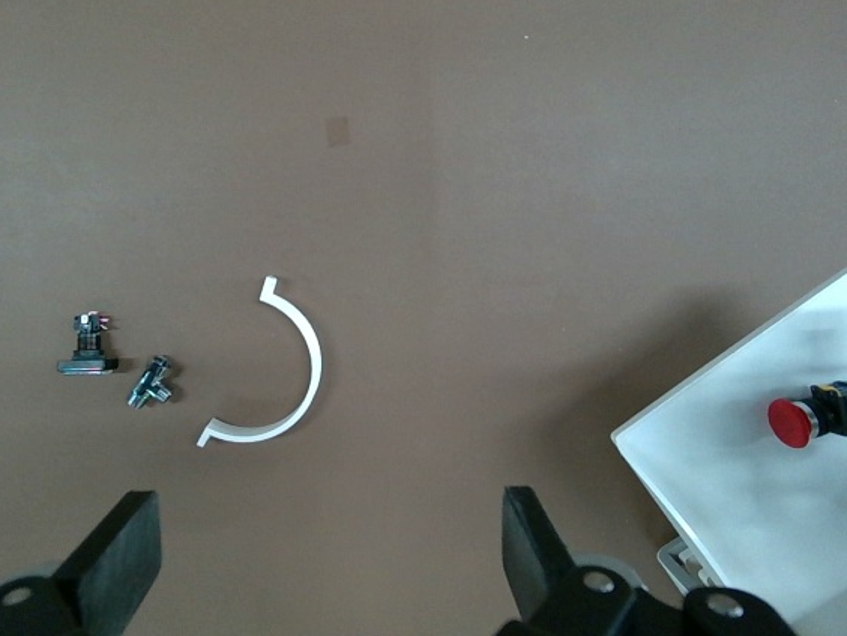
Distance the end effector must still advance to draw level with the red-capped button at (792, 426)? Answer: 28.3 centimetres
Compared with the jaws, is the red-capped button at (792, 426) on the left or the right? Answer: right
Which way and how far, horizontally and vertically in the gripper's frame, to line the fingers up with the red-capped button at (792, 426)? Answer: 34.0 centimetres to the right and 7.6 centimetres down
